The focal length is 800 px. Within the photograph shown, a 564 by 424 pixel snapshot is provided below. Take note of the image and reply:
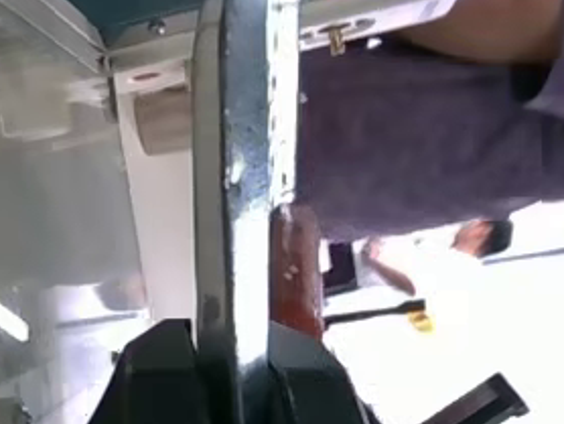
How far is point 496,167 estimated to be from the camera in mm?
984

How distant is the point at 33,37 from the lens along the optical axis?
0.899 feet

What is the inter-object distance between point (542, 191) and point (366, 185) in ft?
0.702

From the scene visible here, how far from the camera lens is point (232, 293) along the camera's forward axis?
0.076 m

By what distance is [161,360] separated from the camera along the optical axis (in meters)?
0.079

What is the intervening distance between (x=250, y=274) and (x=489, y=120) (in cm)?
92.7

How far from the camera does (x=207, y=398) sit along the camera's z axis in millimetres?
75

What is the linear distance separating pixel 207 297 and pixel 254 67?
0.024 meters

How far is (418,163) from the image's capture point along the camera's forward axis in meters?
0.970

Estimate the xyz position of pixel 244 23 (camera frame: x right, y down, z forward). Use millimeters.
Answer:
(-4, -19, 84)

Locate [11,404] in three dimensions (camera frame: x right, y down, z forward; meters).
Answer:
(-0.075, 0.053, 0.211)

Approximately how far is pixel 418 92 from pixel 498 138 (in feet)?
0.350

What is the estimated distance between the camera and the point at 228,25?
0.082 meters

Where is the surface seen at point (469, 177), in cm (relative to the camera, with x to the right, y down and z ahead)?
(21.5, -3.8, 98.6)

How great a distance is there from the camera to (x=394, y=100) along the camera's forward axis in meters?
0.951

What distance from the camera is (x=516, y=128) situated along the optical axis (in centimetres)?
97.4

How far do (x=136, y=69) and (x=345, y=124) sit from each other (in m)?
0.597
